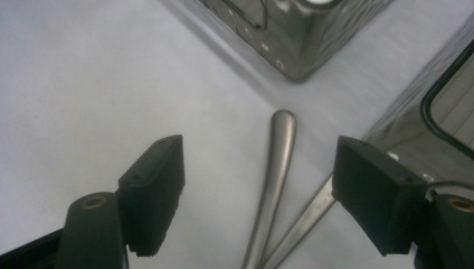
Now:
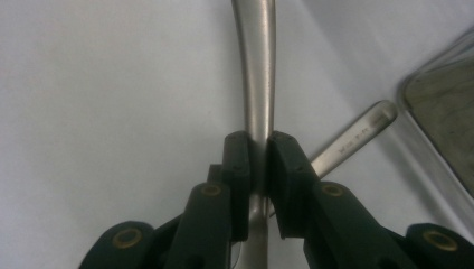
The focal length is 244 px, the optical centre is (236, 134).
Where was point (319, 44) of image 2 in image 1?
[286, 130]
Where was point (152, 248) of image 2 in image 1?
on the gripper
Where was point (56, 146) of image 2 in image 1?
hidden
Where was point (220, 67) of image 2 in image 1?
[218, 160]
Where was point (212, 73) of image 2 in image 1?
[213, 165]
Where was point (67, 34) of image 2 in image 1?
[113, 155]
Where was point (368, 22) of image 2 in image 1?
[319, 108]
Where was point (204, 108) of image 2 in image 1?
[210, 192]
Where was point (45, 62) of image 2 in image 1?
[99, 177]
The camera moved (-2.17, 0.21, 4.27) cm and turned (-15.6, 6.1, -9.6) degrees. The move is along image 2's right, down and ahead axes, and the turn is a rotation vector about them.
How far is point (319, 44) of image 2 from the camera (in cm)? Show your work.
Same point in image 1: (286, 130)
Lens distortion: small
Corrected for the turn = (286, 130) rotated by (15.6, -6.1, 9.6) degrees = (266, 69)
Disparity in x = 266 - 319 = -53 px
Pixels from centre = 266 - 236 = 30 px
Depth = (focal length * move right - pixels from centre * move ahead) / disparity = (244 * (-2.17) - 30 * 4.27) / (-53) = (-529.48 - 128.1) / (-53) = -657.58 / (-53) = 12.4 cm
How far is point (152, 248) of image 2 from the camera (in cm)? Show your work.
Same point in image 1: it moves with the camera, so can't triangulate
Depth ≈ 5.4 cm
